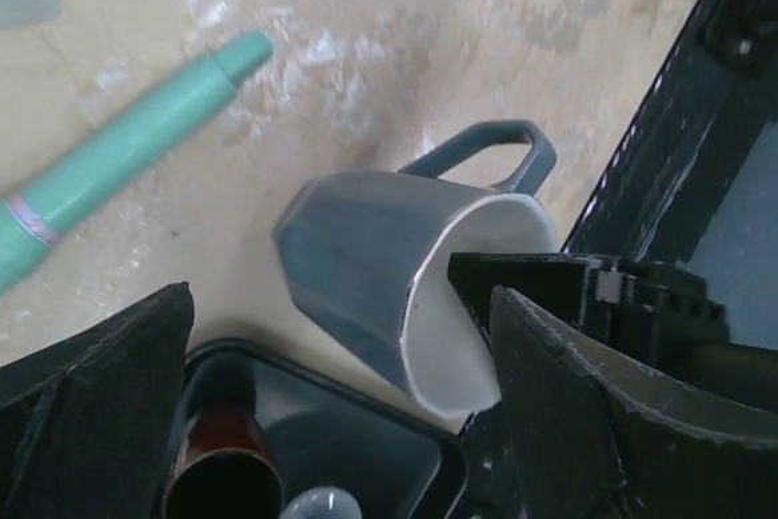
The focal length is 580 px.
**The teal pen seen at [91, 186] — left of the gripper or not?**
yes

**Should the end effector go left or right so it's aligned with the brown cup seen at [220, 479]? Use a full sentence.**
The brown cup seen at [220, 479] is positioned to the gripper's left.

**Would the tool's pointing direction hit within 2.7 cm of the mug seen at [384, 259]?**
no

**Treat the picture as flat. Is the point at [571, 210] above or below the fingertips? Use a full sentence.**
In the picture, the point at [571, 210] is above the fingertips.

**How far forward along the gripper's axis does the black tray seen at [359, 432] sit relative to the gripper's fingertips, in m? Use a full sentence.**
Only counting the approach direction, the black tray seen at [359, 432] is forward of the fingertip plane by 0.078 m.

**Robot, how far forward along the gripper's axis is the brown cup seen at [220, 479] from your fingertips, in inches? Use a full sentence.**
To be level with the brown cup seen at [220, 479], the gripper must still advance 1.3 in.

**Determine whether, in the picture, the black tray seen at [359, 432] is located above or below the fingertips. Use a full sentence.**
In the picture, the black tray seen at [359, 432] is below the fingertips.

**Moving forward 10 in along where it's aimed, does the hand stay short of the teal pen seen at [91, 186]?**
no

